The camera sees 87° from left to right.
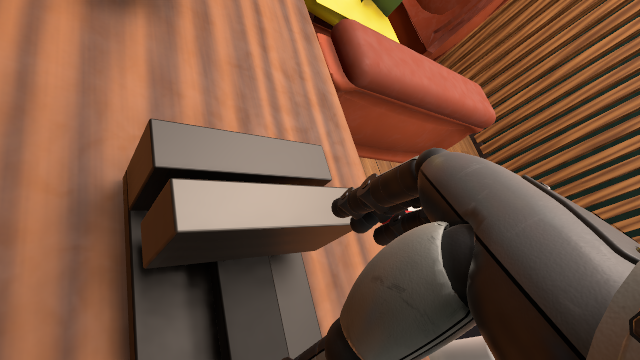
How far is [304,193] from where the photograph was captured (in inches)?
10.25

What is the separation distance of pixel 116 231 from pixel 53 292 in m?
0.058

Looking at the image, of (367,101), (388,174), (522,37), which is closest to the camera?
(388,174)

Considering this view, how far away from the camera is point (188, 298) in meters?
0.267

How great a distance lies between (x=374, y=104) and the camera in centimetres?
88.5

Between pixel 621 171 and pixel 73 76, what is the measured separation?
3.149 metres

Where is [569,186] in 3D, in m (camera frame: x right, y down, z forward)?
(1.934, 0.050, 2.622)

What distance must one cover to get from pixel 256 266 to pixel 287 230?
6.8 cm

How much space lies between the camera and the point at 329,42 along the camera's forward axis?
0.780 metres

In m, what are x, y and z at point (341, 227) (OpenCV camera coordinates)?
(0.017, 0.039, 0.275)

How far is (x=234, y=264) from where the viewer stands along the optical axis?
27.8 cm

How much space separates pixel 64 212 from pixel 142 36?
0.225 metres

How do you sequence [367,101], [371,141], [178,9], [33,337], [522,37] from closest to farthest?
[33,337], [178,9], [367,101], [371,141], [522,37]

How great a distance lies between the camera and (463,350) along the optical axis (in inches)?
30.02

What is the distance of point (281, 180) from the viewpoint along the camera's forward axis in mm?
293

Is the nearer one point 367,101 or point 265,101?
point 265,101

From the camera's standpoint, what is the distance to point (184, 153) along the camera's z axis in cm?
24.0

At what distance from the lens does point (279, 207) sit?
0.784ft

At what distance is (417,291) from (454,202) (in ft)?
0.079

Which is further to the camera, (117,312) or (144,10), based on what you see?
(144,10)

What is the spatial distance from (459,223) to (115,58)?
15.22 inches

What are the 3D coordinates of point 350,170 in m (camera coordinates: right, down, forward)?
(0.045, -0.014, 0.502)

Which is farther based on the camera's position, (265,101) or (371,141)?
(371,141)
